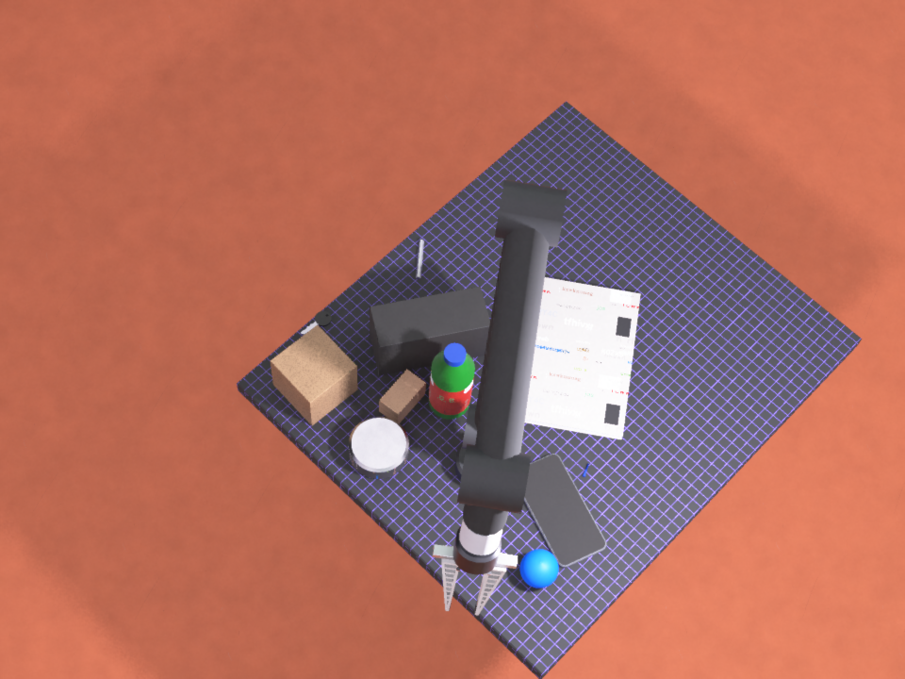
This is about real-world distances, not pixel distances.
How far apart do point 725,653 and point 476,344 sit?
101.7 cm

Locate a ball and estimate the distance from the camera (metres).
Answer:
(539, 568), 1.970 metres

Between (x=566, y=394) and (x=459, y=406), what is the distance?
0.163 meters

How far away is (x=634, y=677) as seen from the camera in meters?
2.764

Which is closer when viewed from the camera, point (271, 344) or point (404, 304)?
point (404, 304)

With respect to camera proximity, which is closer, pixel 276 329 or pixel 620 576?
pixel 620 576

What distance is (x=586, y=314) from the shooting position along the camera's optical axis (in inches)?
86.25

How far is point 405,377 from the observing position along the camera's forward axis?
6.883 ft

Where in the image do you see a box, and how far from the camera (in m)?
(427, 328), 2.072 m

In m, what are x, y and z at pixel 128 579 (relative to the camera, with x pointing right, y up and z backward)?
(-0.619, -0.459, -2.797)

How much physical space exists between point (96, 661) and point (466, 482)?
1499 millimetres

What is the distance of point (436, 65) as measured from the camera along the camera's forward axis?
11.063 feet

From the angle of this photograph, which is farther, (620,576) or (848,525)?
(848,525)

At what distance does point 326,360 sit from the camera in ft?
6.751

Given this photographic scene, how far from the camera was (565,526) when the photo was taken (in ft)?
6.707

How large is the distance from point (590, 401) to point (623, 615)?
828 mm

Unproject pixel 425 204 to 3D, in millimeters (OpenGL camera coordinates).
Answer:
(-59, 296, -3204)

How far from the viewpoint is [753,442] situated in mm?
2125

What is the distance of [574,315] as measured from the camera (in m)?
2.189
